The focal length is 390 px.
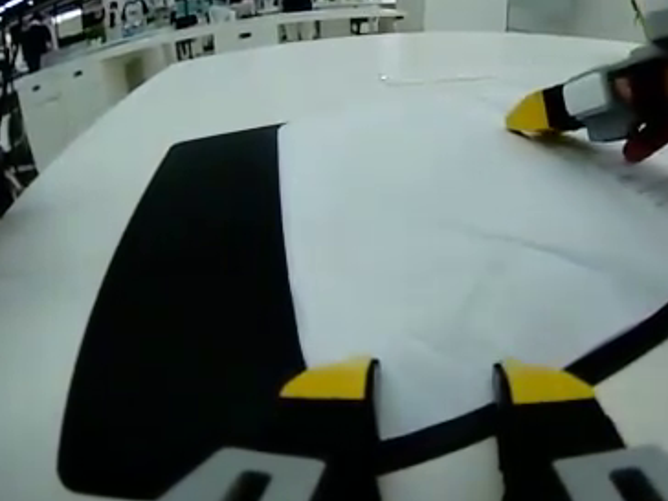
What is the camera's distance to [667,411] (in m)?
0.087

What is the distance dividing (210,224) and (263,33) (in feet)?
7.109

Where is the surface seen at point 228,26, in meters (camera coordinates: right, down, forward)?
(-0.701, -1.251, 1.952)

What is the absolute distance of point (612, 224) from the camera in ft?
0.516

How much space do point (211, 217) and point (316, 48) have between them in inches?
27.36

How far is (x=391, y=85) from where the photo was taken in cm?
44.2

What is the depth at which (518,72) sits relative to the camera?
1.582 feet

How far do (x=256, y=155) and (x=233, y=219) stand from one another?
9.4 centimetres

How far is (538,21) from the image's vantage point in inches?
102.19

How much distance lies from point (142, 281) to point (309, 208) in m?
0.105

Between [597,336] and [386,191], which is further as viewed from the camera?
[386,191]

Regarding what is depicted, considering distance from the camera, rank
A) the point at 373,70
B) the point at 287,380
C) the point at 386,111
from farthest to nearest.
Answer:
the point at 373,70 > the point at 386,111 > the point at 287,380

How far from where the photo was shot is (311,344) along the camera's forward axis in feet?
0.474

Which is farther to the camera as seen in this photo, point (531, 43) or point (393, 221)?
point (531, 43)

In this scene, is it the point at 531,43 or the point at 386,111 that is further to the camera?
the point at 531,43

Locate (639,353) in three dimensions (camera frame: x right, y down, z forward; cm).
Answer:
(11.0, 4.5, 10.9)

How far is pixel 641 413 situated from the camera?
0.299 ft

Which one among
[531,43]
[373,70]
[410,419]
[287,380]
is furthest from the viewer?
[531,43]

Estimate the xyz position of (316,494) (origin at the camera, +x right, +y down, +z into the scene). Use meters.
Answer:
(-0.006, 0.046, 0.063)

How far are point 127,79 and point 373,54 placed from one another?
8.045ft

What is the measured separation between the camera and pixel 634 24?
1.716 metres

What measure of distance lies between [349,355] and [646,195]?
0.620ft

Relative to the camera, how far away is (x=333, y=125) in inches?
12.91
